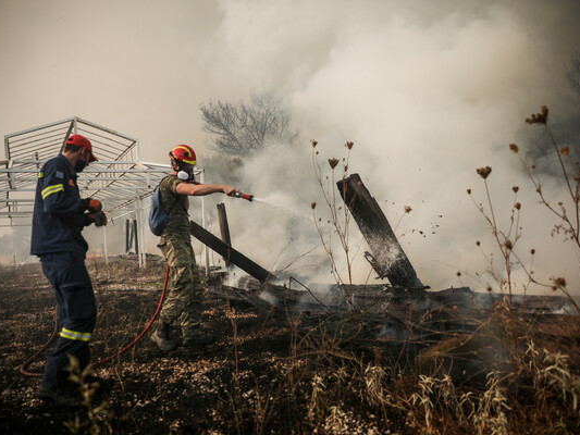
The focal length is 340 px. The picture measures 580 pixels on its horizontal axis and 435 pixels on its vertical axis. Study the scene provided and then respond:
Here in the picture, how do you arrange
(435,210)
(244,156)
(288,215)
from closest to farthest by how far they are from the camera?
1. (435,210)
2. (288,215)
3. (244,156)

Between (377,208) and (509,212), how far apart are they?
164 inches

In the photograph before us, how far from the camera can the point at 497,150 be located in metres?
8.27

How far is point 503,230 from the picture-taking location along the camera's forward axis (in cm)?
710

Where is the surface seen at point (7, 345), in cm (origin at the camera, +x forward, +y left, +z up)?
(429, 364, -164)

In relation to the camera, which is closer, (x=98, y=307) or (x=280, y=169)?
(x=98, y=307)

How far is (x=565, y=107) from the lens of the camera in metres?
13.3

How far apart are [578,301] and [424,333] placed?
1508 millimetres

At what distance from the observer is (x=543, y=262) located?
224 inches

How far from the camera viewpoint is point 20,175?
8717 millimetres

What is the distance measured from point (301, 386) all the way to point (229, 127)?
869 inches

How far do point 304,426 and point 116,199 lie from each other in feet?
46.0

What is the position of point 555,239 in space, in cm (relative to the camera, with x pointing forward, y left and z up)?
(586, -441, -37)

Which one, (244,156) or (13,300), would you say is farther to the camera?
(244,156)

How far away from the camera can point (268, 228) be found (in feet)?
55.3

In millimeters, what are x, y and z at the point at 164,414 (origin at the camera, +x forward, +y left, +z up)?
(2484, 918, -1446)

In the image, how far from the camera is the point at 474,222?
274 inches

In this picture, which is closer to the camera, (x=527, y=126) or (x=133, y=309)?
(x=133, y=309)

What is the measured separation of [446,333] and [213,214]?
20139mm

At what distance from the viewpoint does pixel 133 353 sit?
3530mm

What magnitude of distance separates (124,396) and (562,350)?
3.13m

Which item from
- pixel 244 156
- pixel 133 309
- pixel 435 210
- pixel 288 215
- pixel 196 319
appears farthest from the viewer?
pixel 244 156

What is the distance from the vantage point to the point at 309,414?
7.37ft
